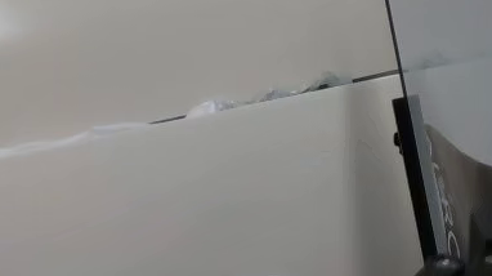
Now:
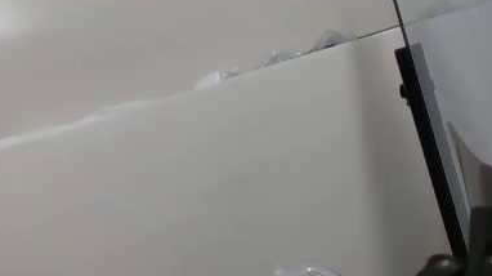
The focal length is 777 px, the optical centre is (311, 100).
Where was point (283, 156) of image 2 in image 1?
[272, 190]
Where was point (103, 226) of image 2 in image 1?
[87, 245]
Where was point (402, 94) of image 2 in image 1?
[395, 142]
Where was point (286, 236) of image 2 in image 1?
[269, 269]
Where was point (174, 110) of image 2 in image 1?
[168, 135]
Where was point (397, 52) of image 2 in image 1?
[394, 101]
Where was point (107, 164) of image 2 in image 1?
[97, 183]
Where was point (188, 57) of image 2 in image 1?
[184, 83]
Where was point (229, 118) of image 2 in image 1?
[222, 147]
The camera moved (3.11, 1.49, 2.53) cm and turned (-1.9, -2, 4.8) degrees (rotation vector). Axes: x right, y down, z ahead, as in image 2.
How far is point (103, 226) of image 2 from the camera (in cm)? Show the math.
Match in image 1: (87, 245)
Lens distortion: small
Without the rotation = (87, 245) rotated by (1.9, 2, -4.8) degrees = (129, 234)
Disparity in x = 129 - 103 = 26 px
Pixels from centre = 129 - 311 = -182 px
Depth = (focal length * move right - pixels from centre * move ahead) / disparity = (777 * 3.11 - (-182) * 2.53) / 26 = (2416.47 - (-460.46)) / 26 = 2876.93 / 26 = 110.7 cm
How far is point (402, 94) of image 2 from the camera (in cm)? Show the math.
Match in image 1: (395, 142)
Lens distortion: small
Without the rotation = (395, 142) rotated by (1.9, 2, -4.8) degrees = (425, 108)
Disparity in x = 425 - 402 = 23 px
Pixels from centre = 425 - 311 = 114 px
Depth = (focal length * move right - pixels from centre * move ahead) / disparity = (777 * 3.11 - 114 * 2.53) / 23 = (2416.47 - 288.42) / 23 = 2128.05 / 23 = 92.5 cm
